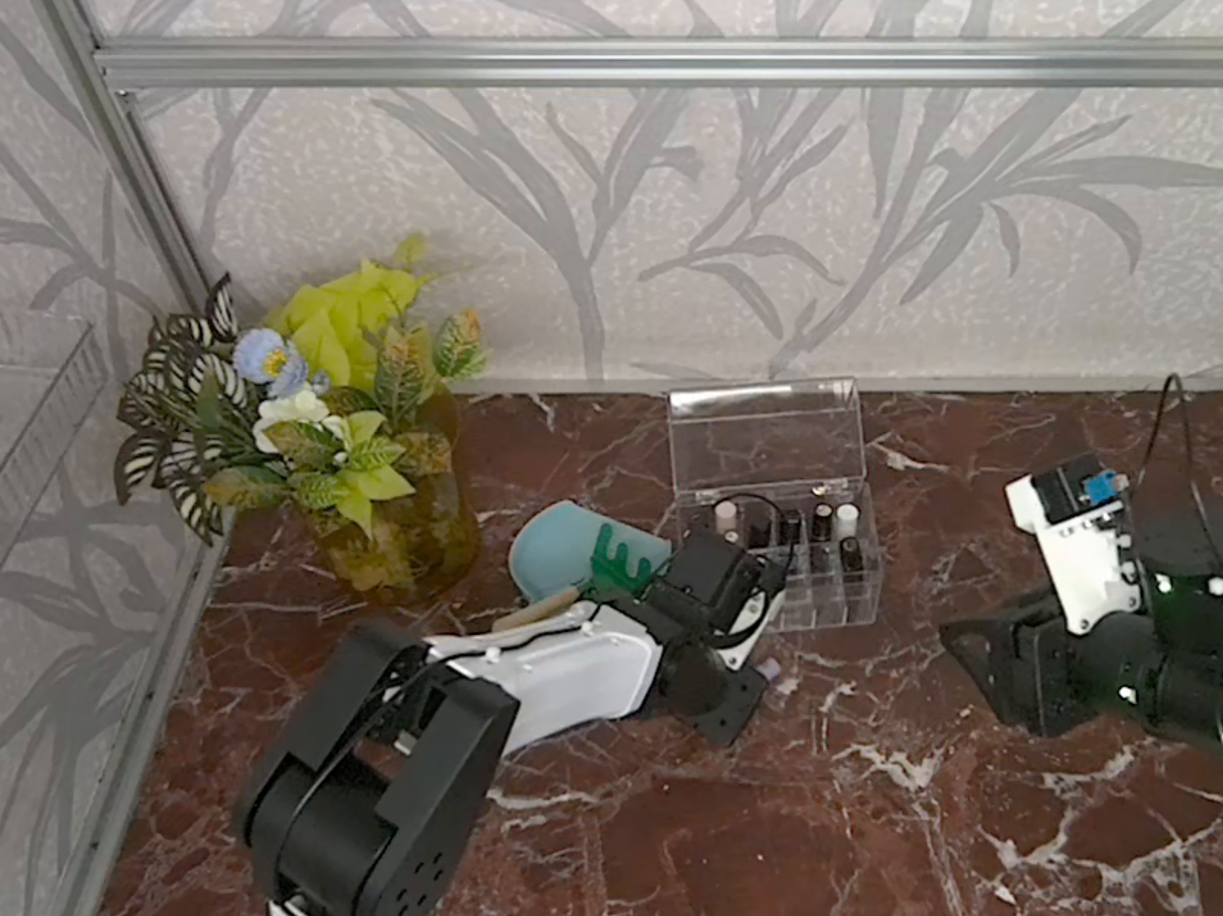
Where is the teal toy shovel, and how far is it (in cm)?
(556, 545), 109.0 cm
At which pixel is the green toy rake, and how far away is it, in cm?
(611, 567), 106.9 cm
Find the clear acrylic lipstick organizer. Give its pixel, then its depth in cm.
(794, 448), 118.3 cm
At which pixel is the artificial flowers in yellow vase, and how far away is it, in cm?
(333, 406), 89.8 cm
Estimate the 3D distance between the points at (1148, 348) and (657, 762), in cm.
71.4
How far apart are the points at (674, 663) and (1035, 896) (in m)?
0.375
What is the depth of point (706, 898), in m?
0.880
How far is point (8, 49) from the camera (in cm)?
88.3
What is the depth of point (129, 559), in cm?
106.6
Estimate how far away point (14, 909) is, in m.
0.891
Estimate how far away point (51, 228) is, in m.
0.946
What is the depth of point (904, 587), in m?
1.071
